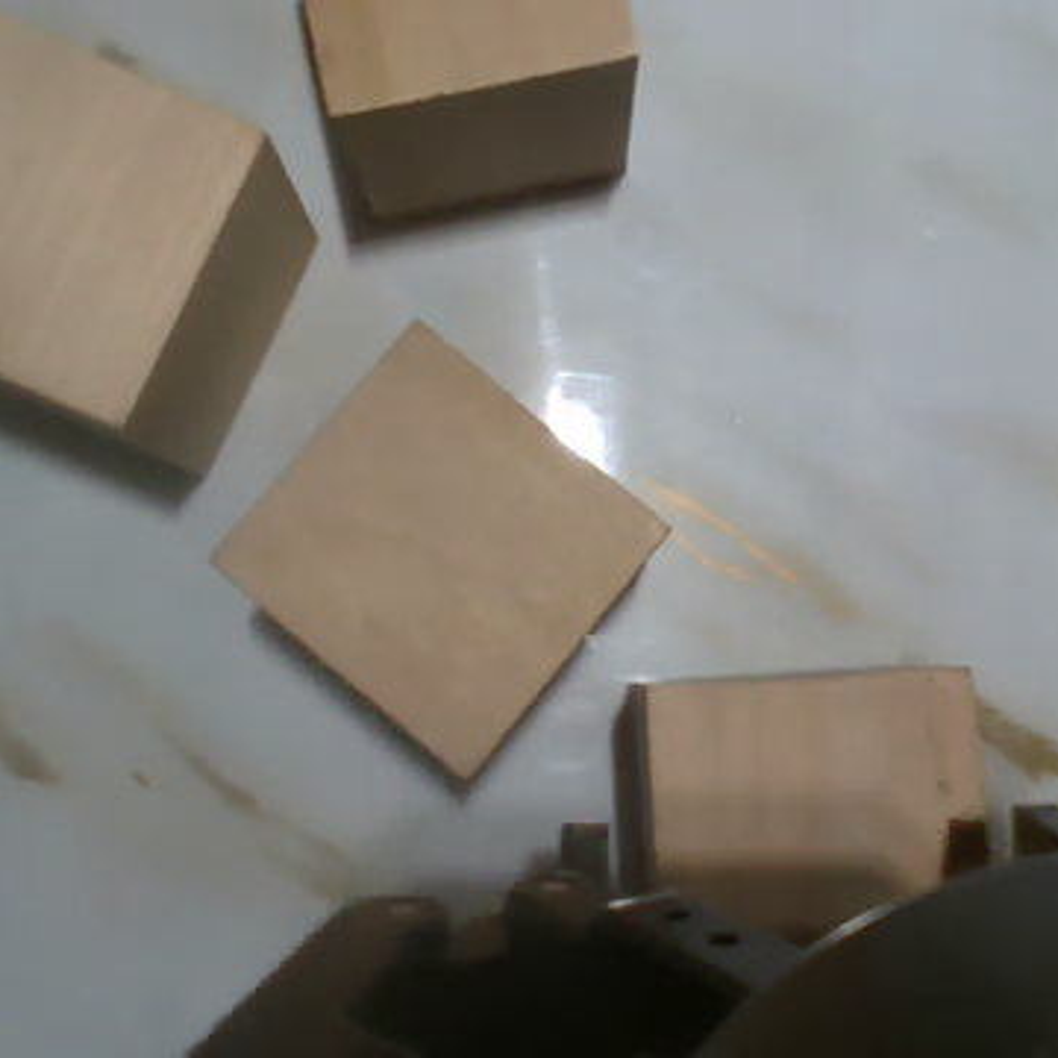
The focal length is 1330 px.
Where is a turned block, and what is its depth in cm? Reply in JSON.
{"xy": [474, 86], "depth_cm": 24.4}
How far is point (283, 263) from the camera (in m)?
0.282
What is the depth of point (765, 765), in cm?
23.3
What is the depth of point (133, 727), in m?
0.286
